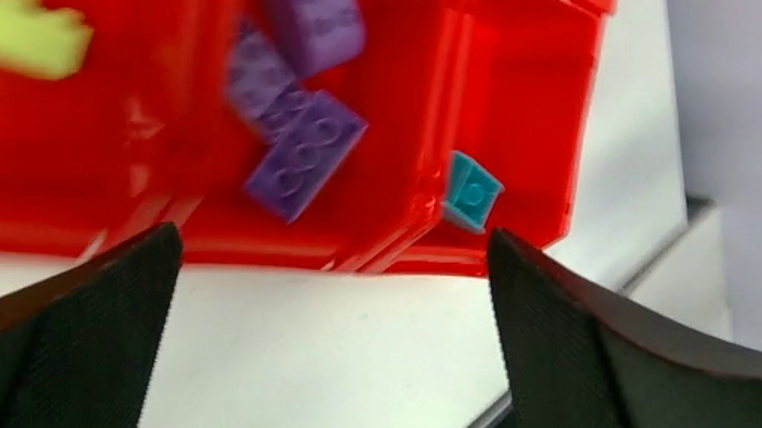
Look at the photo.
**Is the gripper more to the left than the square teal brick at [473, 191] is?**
yes

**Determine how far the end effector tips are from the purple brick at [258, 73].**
16 cm

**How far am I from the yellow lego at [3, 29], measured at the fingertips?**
16 cm

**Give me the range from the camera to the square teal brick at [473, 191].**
35 cm

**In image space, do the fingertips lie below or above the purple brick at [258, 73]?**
below

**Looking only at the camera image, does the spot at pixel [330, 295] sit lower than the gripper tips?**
yes

